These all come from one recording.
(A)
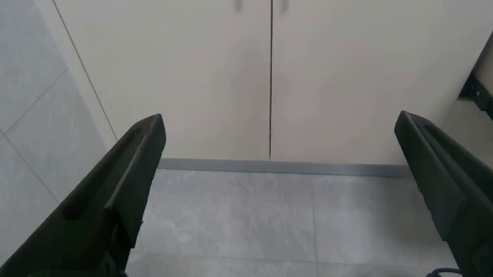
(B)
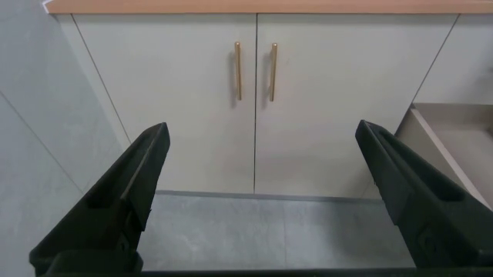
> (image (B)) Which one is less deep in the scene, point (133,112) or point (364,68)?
point (364,68)
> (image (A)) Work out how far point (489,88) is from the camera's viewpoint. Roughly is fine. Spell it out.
fifty-six centimetres
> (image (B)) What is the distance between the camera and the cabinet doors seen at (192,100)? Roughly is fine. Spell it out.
sixty-eight centimetres
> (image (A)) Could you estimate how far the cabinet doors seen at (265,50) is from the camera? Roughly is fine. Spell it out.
sixty-two centimetres
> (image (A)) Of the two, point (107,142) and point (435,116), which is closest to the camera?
point (435,116)
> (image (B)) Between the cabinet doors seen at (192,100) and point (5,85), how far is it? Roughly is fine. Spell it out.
thirty-eight centimetres
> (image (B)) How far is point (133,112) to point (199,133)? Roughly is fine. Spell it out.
twenty centimetres
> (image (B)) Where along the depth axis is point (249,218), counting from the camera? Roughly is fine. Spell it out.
one hundred two centimetres
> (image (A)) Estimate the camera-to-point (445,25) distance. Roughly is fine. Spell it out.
fifty-five centimetres
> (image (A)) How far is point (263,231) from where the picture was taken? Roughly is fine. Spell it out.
eighty-one centimetres
